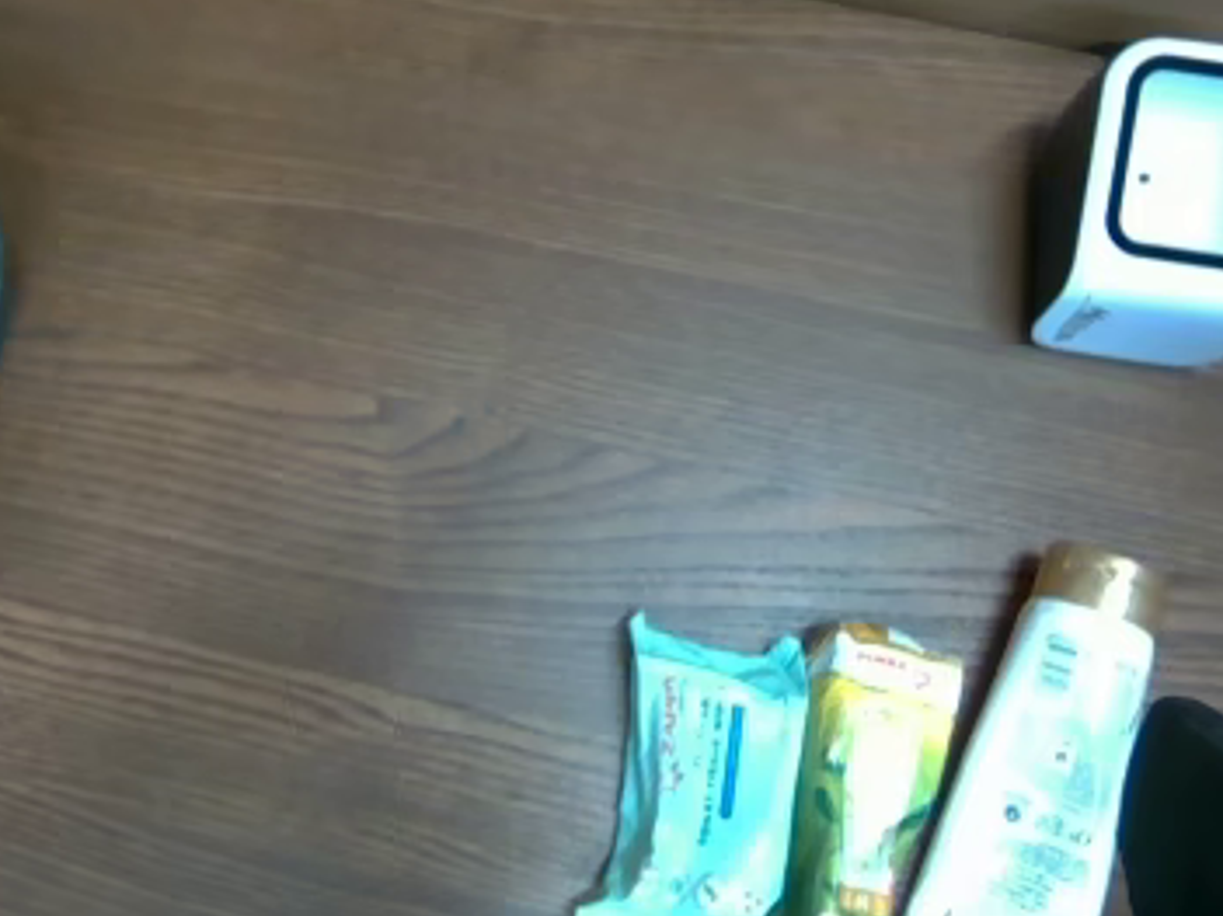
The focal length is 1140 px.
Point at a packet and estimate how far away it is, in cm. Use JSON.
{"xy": [719, 705], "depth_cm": 44.6}
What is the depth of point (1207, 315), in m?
0.475
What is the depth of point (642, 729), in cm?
45.3
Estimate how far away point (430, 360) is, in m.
0.521
